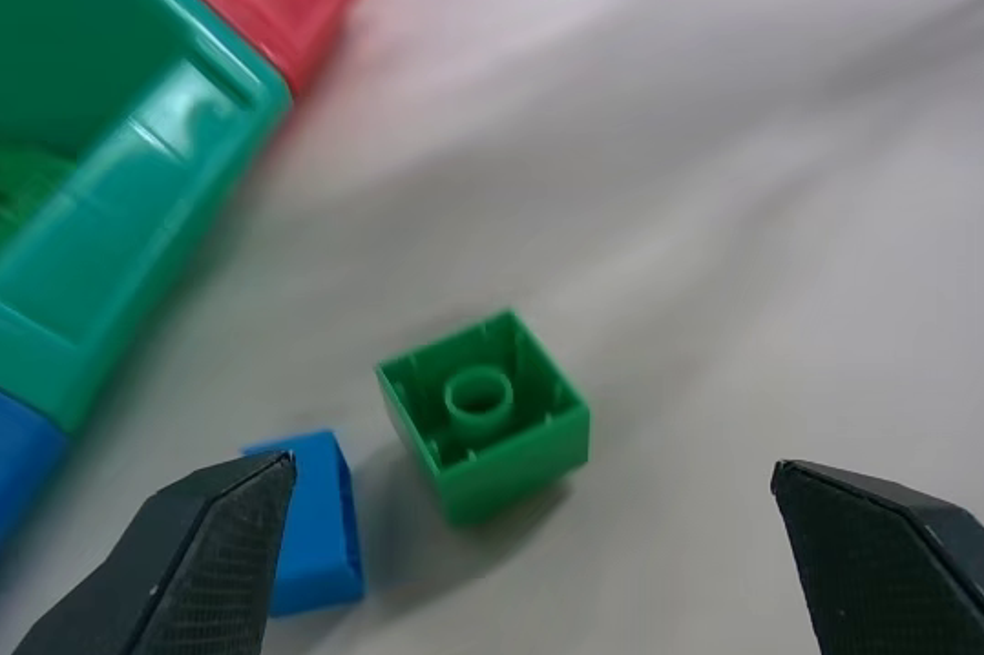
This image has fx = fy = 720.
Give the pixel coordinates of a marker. There isn't a marker in this view.
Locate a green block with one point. x=486, y=416
